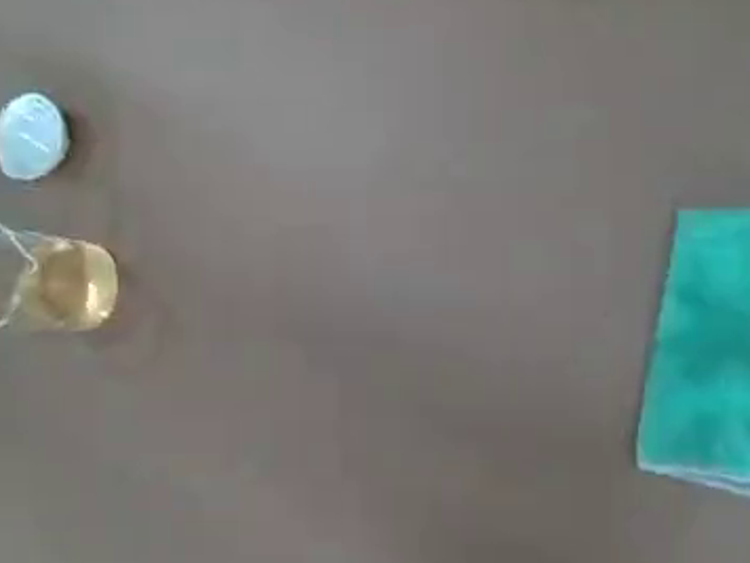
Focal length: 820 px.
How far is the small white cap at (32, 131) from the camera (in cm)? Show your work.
Physical size ≈ 6.7 cm
Edges: (32, 93), (32, 180)
Size in pixels = 180 - 93 = 87 px
Depth = focal length × physical size / size in pixels = 820 × 6.7 / 87 = 63.1 cm
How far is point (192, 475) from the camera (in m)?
0.597
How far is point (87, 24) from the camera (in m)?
0.645
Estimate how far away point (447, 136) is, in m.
0.522
